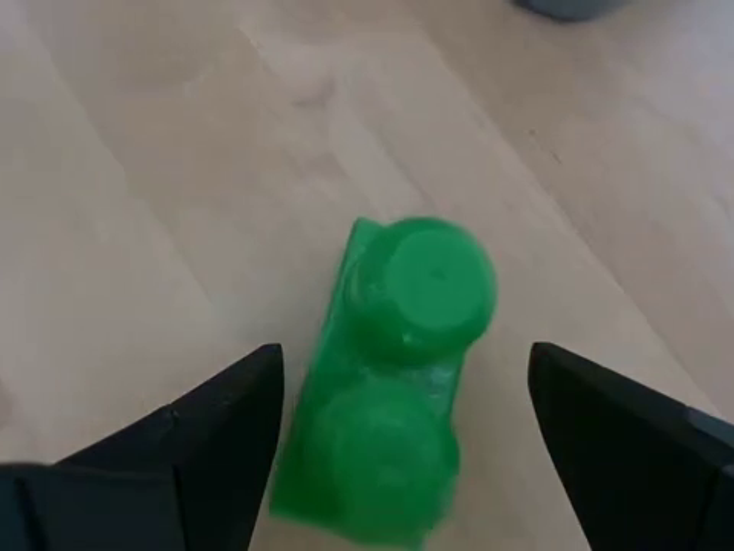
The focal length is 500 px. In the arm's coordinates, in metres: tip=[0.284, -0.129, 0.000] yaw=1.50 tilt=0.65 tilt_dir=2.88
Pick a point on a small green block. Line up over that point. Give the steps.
Small green block: pixel (399, 389)
Where the gripper would land: (406, 363)
Error right in the picture ≈ -0.006 m
Error up in the picture ≈ -0.006 m
Picture right, in the arm's axes = (cos(yaw), sin(yaw)) = (cos(1.50), sin(1.50)) = (0.071, 0.997)
Picture up, in the arm's axes = (-sin(yaw), cos(yaw)) = (-0.997, 0.071)
Move = error right × picture right + error up × picture up = -0.006 × (0.071, 0.997) + (-0.006) × (-0.997, 0.071) = (0.006, -0.006) m
Target = tip + move = (0.284, -0.129) + (0.006, -0.006) = (0.290, -0.135) m
Distance to move = √(0.006² + (-0.006)²) = 0.008 m
Already lined up (within 0.02 m)? 0.008 < 0.02, so yes
